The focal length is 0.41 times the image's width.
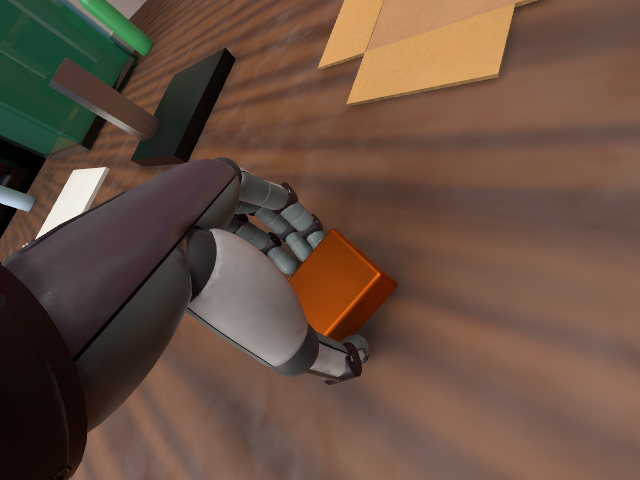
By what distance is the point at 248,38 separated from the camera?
46.0 cm

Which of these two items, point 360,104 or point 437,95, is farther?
point 360,104

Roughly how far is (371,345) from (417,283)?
0.047 meters

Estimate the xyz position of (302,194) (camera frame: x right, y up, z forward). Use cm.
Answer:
(-1.6, 4.2, 25.1)

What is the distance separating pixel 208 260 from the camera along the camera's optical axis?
0.079m

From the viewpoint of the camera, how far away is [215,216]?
0.307 ft

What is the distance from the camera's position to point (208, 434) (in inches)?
8.49

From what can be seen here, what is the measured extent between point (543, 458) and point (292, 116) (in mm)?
322

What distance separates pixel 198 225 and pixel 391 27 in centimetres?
28.2

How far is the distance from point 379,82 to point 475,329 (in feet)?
0.690

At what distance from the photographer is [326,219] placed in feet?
0.736

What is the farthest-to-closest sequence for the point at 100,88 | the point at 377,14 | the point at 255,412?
1. the point at 100,88
2. the point at 377,14
3. the point at 255,412

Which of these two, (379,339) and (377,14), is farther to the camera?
(377,14)

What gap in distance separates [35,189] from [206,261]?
6.220ft

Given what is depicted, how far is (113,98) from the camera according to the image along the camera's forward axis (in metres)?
0.445

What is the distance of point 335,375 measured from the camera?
0.130m

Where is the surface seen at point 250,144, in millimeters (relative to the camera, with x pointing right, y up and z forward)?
(-85, 117, 335)

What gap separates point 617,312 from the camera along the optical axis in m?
0.116

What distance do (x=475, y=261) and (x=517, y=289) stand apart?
0.92 inches

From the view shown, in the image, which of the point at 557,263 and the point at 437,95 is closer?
the point at 557,263

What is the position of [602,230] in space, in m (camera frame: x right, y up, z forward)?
(0.131, 0.004, 0.127)

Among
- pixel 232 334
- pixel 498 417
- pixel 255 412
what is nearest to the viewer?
pixel 232 334

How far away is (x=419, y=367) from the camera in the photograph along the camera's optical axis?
15.0 cm
